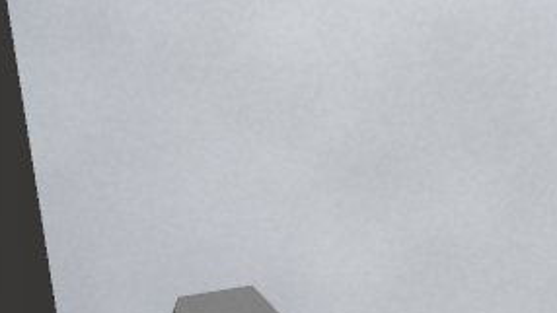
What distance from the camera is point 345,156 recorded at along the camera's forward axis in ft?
0.355

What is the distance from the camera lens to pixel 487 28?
0.103 m

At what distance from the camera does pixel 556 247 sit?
0.113m

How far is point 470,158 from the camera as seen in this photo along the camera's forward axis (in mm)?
108

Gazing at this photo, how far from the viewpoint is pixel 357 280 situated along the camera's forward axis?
0.114m

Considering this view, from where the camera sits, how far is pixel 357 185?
0.110m

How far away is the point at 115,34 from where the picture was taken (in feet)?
0.334

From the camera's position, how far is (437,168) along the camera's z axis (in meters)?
0.109

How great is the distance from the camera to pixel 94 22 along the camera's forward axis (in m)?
0.101
